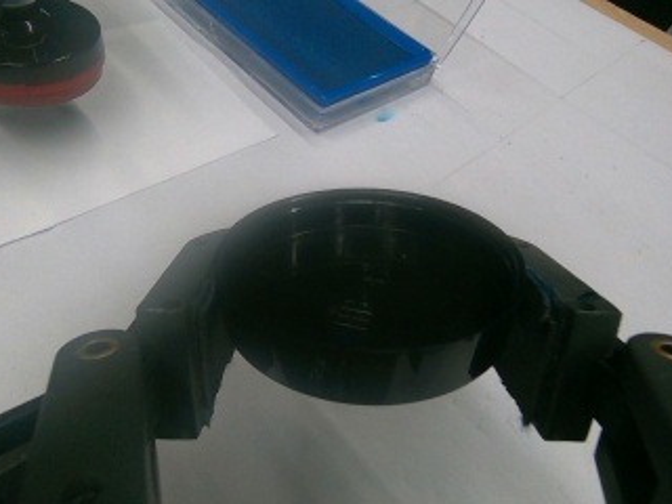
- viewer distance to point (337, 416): 5 in
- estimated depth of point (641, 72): 13 in
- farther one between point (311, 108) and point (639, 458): point (311, 108)
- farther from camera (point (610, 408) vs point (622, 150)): point (622, 150)
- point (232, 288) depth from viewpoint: 3 in
